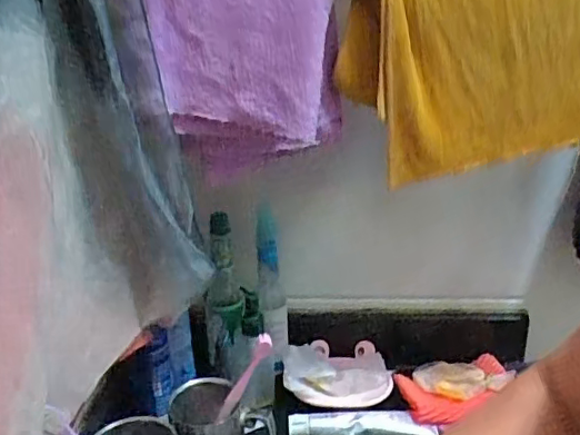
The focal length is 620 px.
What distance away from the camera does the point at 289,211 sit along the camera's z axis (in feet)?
2.418

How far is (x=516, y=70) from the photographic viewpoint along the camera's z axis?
1.922 feet

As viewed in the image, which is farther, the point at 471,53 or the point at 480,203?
the point at 480,203

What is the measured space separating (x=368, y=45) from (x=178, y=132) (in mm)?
192

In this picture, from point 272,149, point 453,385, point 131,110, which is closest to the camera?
point 131,110

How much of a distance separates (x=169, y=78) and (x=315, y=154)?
0.179 m

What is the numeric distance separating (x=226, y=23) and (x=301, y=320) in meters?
0.448

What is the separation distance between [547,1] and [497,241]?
347 millimetres

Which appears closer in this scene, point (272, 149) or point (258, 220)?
point (272, 149)

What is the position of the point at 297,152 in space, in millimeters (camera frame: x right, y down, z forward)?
(8, -66, 648)

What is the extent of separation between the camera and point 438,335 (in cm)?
87.0

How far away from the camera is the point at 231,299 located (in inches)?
32.01

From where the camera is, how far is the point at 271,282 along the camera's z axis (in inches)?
32.23

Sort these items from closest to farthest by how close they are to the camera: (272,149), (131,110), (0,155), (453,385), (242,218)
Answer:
(0,155) < (131,110) < (272,149) < (242,218) < (453,385)

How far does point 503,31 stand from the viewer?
0.575 metres

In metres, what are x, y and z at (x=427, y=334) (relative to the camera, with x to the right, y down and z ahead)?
(0.195, 0.166, 0.870)

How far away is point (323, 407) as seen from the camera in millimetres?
770

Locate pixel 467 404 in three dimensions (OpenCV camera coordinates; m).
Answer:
(0.225, 0.237, 0.767)

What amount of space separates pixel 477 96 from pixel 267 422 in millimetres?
390

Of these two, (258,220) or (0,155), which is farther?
(258,220)

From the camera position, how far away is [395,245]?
32.63 inches

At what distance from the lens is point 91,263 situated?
0.588 meters

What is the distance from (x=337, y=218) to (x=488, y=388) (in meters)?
0.294
